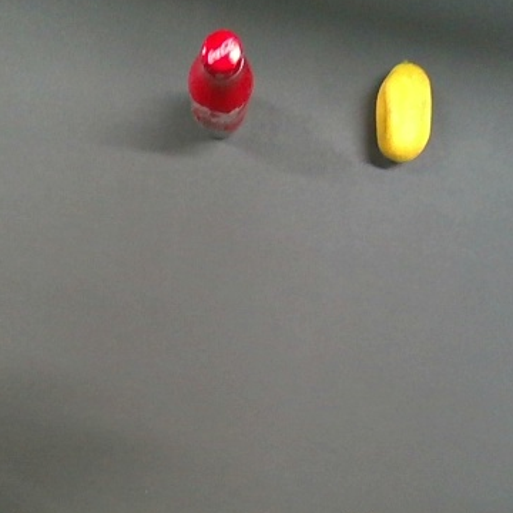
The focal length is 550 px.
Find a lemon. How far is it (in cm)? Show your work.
Location: (402, 111)
Edge pixels: (403, 61), (403, 161)
Apparent size = 161 − 61 = 100 px
Actual size ≈ 8.9 cm
Distance from the camera = focal length × actual size ÷ apparent size = 550 × 8.9 ÷ 100 = 49.0 cm
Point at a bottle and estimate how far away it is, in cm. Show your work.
Location: (220, 81)
Edge pixels: (188, 81), (254, 81)
Apparent size = 254 − 188 = 66 px
Actual size ≈ 5.2 cm
Distance from the camera = focal length × actual size ÷ apparent size = 550 × 5.2 ÷ 66 = 43.3 cm
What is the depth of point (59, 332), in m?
0.57
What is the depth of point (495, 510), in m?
0.61
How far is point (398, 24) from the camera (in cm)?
52.1
